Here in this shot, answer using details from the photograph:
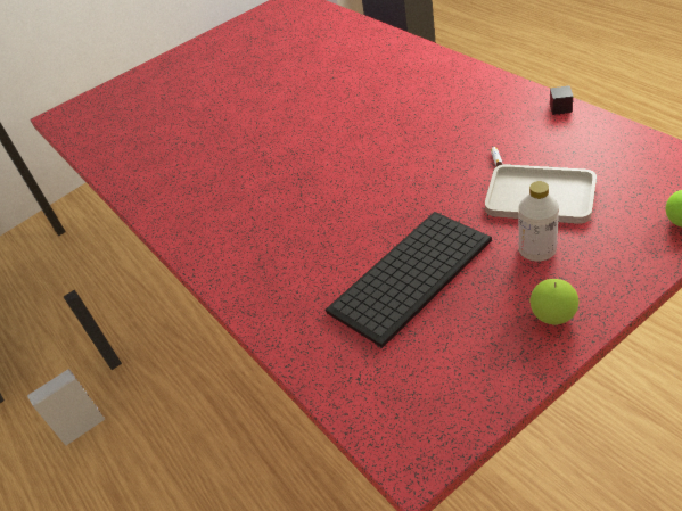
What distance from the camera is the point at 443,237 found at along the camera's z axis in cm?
128.1

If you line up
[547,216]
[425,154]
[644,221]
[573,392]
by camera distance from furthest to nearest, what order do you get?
1. [573,392]
2. [425,154]
3. [644,221]
4. [547,216]

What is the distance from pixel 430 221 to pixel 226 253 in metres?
0.40

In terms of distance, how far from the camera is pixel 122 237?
9.164 ft

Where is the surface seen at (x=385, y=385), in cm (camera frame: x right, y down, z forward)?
(6.9, 20.1, 109.2)

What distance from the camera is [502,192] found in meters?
1.36

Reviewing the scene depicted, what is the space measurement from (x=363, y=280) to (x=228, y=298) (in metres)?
0.25

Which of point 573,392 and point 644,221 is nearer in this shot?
point 644,221

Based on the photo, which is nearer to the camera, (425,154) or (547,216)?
(547,216)

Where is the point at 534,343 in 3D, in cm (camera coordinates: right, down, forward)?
(30.1, 13.7, 110.1)

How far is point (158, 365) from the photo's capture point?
2.28 m

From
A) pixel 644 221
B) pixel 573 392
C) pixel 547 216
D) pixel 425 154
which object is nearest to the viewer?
pixel 547 216

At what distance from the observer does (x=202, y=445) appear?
203.1 centimetres

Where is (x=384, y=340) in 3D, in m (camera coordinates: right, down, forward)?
(0.070, 0.138, 1.139)

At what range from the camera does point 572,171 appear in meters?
1.35

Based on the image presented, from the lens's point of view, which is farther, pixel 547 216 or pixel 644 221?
pixel 644 221

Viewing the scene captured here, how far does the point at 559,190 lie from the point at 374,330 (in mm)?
471

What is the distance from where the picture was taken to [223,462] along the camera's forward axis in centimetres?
197.8

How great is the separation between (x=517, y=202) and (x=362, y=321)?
0.40 metres

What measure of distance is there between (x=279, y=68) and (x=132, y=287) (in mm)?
1104

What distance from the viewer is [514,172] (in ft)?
4.59

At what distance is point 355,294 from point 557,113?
645 mm

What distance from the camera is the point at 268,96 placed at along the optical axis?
178.2 cm
